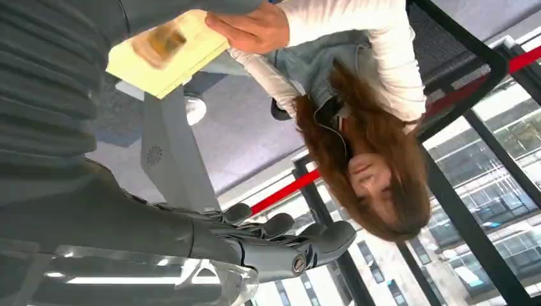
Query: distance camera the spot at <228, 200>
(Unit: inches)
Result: 164.5 inches
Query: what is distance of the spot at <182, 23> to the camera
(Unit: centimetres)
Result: 51.6 centimetres
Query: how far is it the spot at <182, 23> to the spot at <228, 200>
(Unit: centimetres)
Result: 381.2 centimetres
